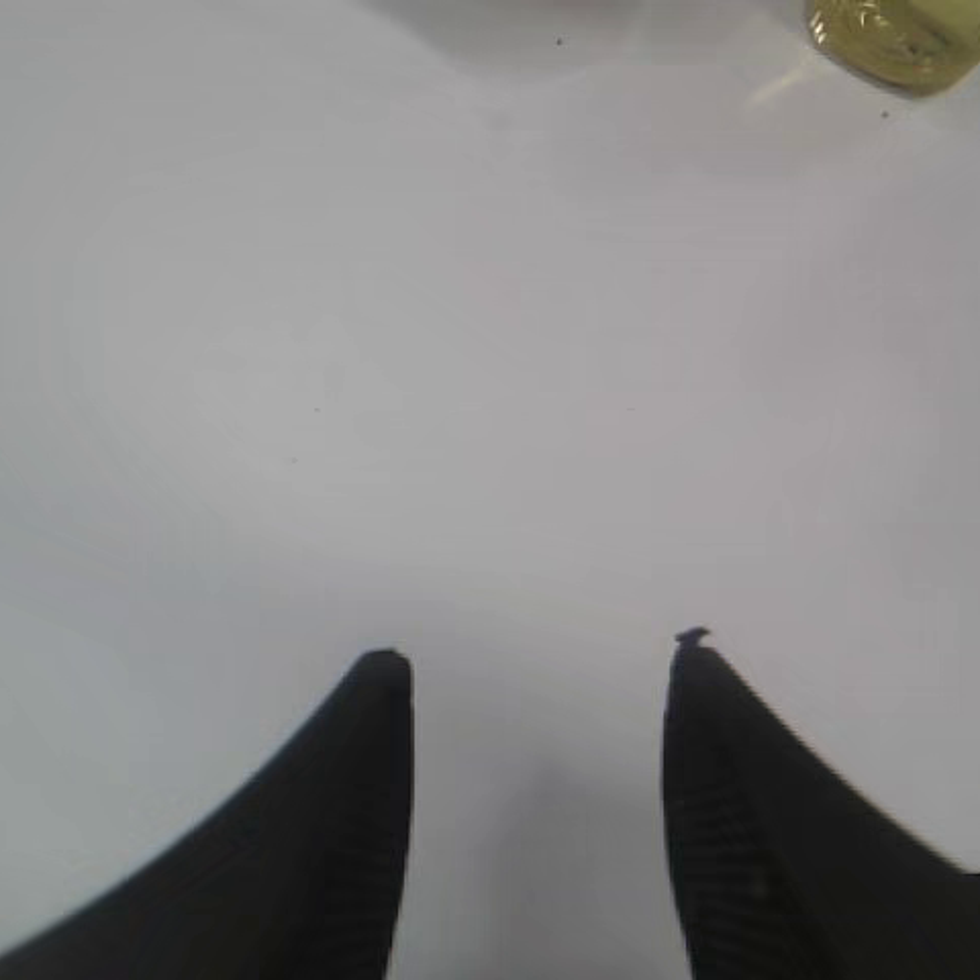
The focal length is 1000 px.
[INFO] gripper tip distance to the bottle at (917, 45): 30.2 cm
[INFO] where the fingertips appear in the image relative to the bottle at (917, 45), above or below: below
